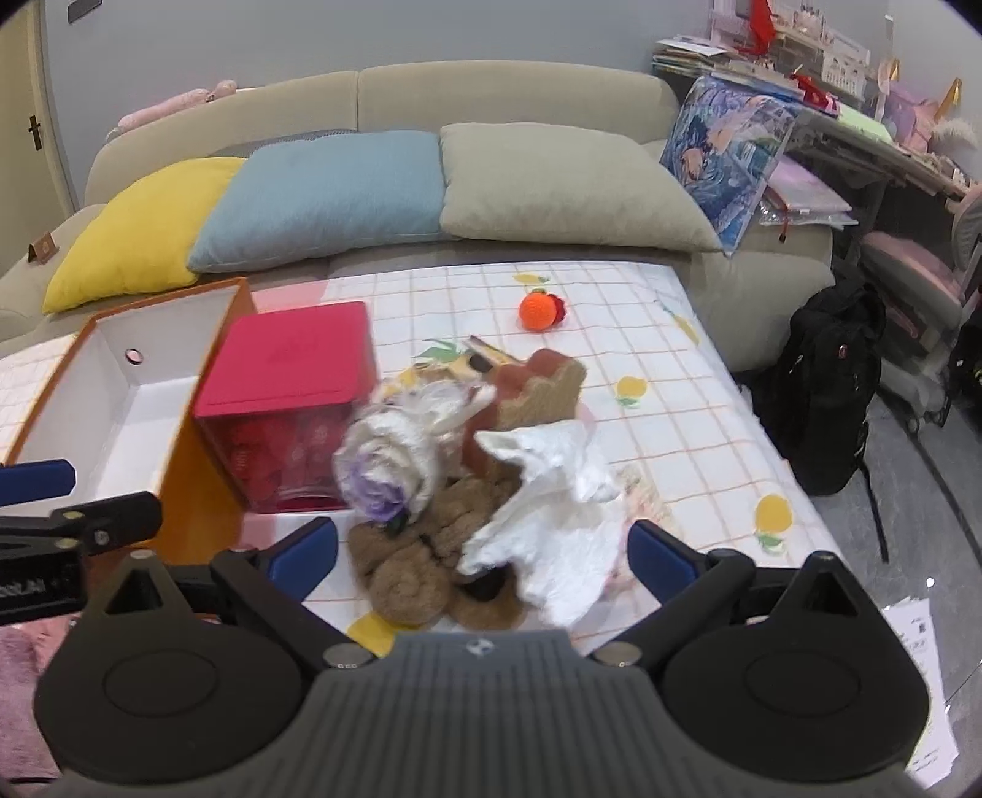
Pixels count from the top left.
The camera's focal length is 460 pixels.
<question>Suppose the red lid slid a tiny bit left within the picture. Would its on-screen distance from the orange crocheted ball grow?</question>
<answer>Yes.</answer>
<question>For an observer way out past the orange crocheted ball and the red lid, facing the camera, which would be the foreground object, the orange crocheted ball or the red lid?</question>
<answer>The orange crocheted ball.</answer>
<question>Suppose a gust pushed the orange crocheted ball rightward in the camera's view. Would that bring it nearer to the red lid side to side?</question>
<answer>No.</answer>
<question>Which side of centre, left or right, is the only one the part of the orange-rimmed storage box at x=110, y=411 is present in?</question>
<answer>Left.</answer>
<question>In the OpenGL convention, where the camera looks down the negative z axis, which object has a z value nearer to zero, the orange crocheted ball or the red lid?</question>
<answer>The red lid.</answer>
